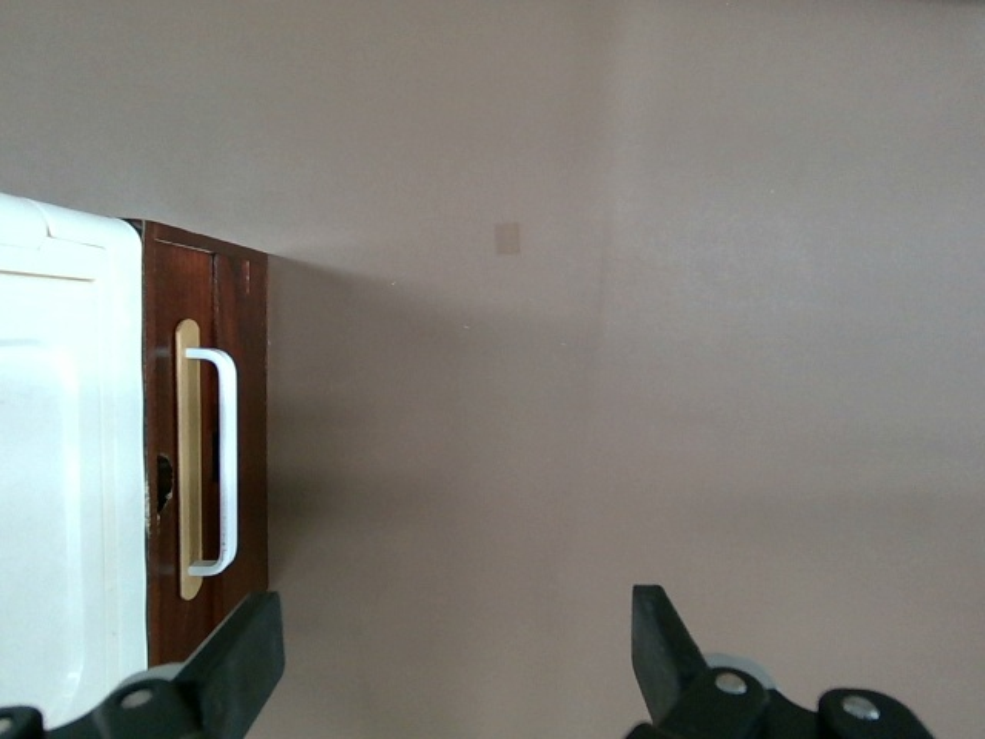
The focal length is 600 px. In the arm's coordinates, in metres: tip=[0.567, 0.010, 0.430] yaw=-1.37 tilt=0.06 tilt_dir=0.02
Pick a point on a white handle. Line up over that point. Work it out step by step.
White handle: pixel (223, 362)
Where the gripper would land: (477, 384)
Gap right in the image ≈ -0.179 m
Gap up in the image ≈ 0.036 m
Image right, in the arm's axes = (cos(yaw), sin(yaw)) = (cos(-1.37), sin(-1.37)) = (0.199, -0.980)
Image up, in the arm's axes = (-sin(yaw), cos(yaw)) = (0.980, 0.199)
Move = gap right × image right + gap up × image up = -0.179 × (0.199, -0.980) + 0.036 × (0.980, 0.199) = (0.000, 0.183) m
Goal = tip + move = (0.567, 0.010) + (0.000, 0.183) = (0.567, 0.193) m
Length of the move = √(0.000² + 0.183²) = 0.183 m
Already lined up (within 0.02 m)? 0.183 ≥ 0.02, so no
